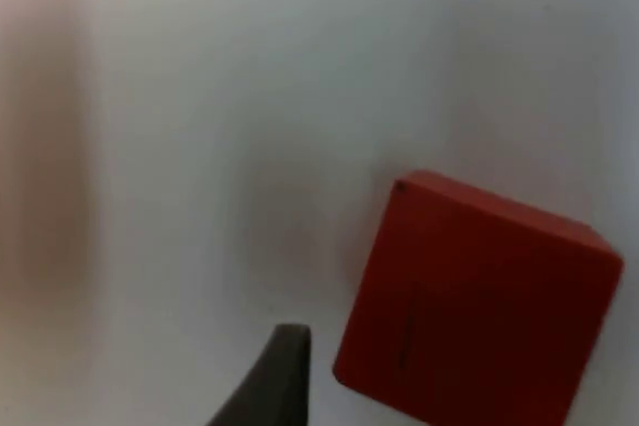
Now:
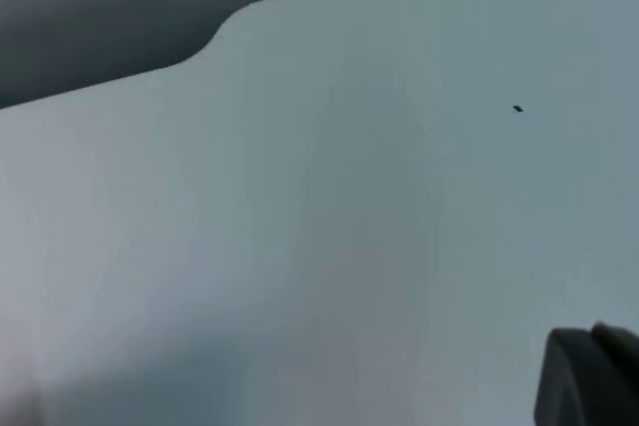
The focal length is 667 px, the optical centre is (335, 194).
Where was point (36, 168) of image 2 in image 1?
out of view
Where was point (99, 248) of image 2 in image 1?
out of view
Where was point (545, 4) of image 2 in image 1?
out of view
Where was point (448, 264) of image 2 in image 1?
out of view
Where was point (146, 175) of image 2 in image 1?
out of view
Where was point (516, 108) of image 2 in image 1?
out of view
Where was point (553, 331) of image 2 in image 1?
on the gripper
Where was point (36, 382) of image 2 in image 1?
out of view
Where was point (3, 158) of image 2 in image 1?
out of view
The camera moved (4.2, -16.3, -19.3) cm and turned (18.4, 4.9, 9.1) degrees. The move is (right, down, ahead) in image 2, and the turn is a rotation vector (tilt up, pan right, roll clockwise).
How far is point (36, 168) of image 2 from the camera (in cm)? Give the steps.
In image 1: out of view, so can't triangulate
Estimated depth ≈ 47.1 cm
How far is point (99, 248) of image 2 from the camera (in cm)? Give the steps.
In image 1: out of view, so can't triangulate
Estimated depth ≈ 44.9 cm
